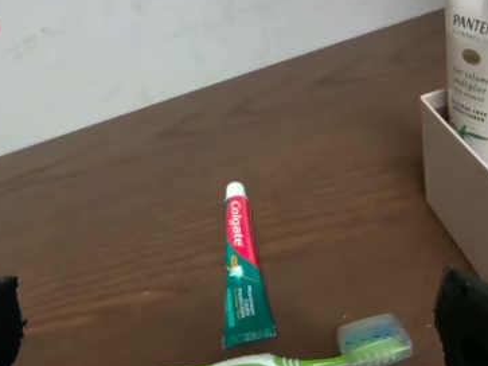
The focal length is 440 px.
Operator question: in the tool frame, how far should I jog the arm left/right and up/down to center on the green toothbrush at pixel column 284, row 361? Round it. 4 centimetres right / 15 centimetres down.
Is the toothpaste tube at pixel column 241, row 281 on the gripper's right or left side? Right.
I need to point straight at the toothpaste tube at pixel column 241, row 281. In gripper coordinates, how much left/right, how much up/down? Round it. 1 centimetre right / 14 centimetres down.
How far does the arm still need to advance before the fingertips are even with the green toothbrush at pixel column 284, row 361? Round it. About 10 centimetres.
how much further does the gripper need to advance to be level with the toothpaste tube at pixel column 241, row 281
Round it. About 15 centimetres.
